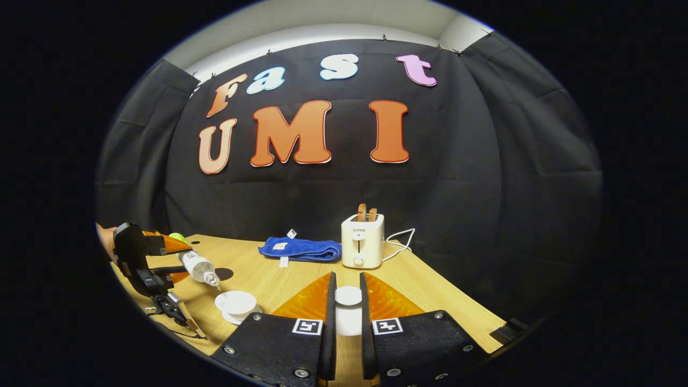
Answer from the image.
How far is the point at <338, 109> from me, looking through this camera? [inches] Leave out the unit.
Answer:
24.4
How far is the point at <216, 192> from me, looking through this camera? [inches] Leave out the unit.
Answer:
27.6
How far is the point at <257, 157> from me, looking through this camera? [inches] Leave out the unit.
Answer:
26.4
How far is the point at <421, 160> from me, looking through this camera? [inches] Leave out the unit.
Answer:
24.0
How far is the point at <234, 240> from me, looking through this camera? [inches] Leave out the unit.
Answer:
28.4
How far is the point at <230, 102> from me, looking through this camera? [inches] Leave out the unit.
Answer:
26.1
